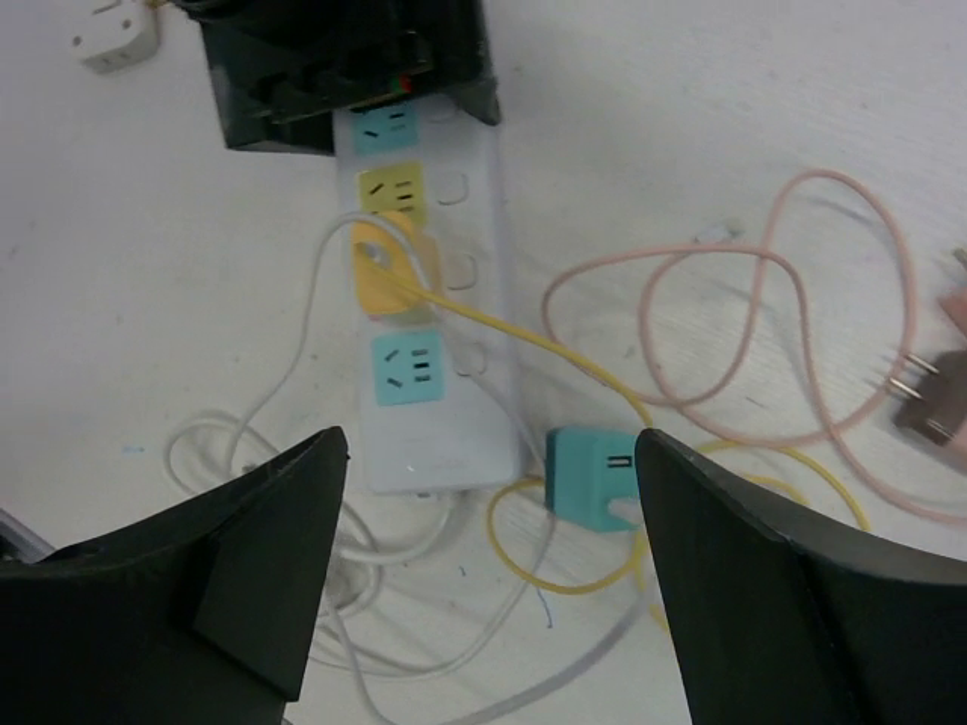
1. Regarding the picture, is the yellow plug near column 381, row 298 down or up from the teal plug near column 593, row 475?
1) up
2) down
1
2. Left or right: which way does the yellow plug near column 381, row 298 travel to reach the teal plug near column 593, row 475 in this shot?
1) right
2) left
1
